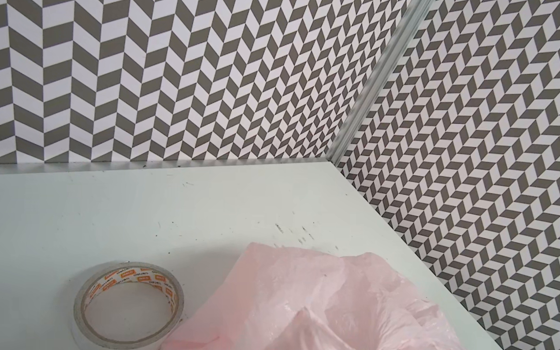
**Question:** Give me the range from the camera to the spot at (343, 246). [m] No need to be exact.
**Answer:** 0.54 meters

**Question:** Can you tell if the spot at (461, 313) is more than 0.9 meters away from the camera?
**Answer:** no

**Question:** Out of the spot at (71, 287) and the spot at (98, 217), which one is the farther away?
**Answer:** the spot at (98, 217)

